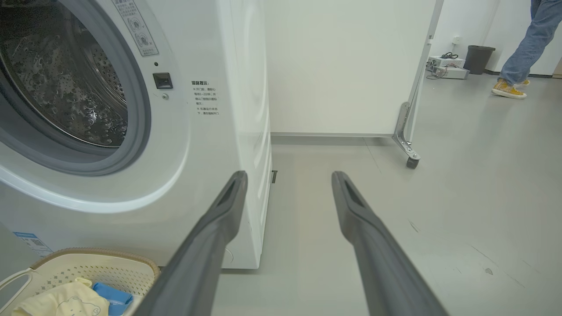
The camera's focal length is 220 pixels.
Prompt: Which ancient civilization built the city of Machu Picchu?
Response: Machu Picchu was built by the Inca.

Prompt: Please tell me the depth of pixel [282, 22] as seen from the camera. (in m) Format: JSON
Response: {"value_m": 0.783}

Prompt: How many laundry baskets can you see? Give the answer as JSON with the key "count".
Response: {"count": 1}

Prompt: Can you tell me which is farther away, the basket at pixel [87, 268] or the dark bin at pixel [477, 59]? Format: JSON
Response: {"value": "dark bin"}

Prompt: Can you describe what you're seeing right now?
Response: A front-loading washing machine with its round door opening on the left, a laundry basket with clothes below it, a white panel on a wheeled stand, and a person's leg in blue jeans in the background on a grey floor.

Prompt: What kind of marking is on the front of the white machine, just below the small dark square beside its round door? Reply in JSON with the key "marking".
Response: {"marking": "lines of small dark printed text"}

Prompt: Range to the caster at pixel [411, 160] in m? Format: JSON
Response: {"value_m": 0.921}

